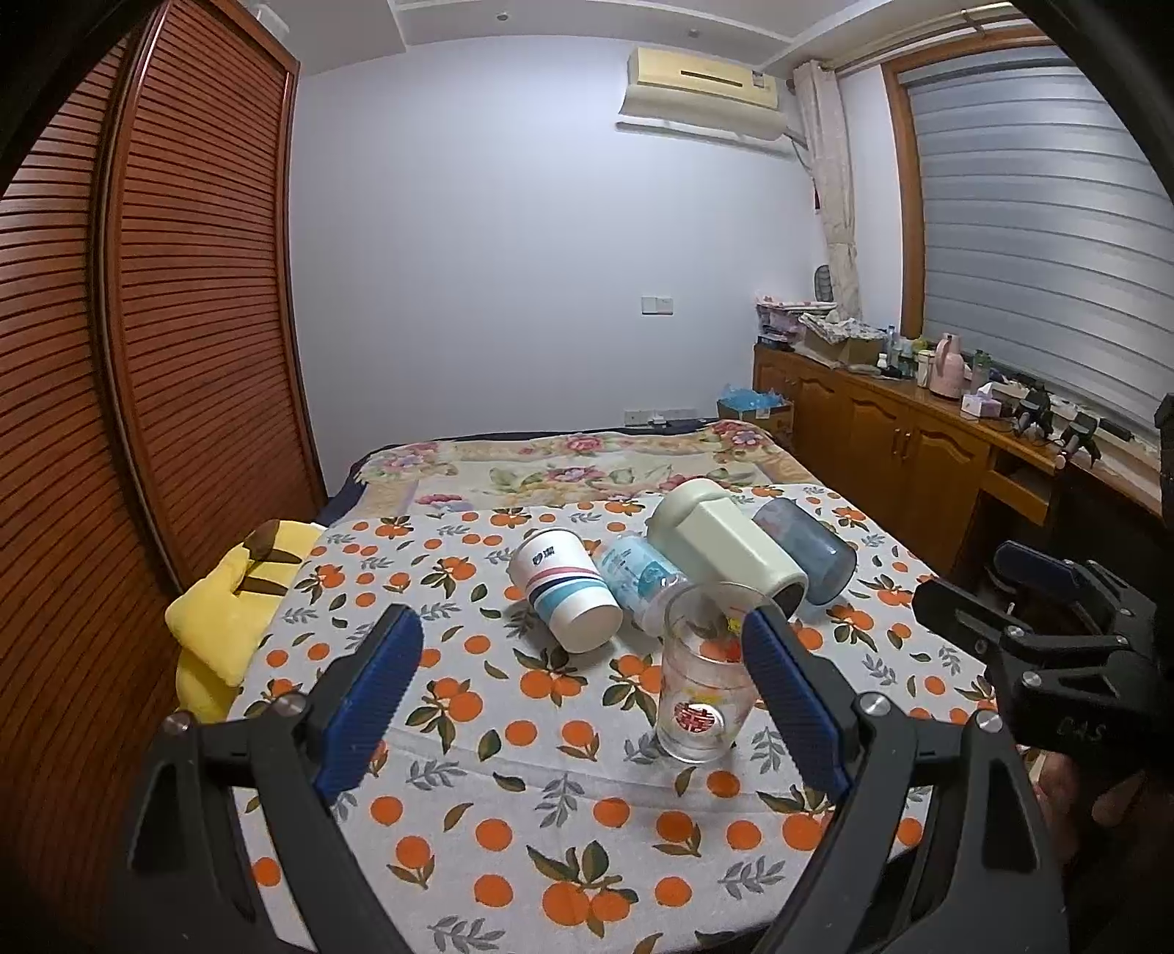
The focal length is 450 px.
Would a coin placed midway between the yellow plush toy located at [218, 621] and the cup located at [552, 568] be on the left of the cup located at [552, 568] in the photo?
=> Yes
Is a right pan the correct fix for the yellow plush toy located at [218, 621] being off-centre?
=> No
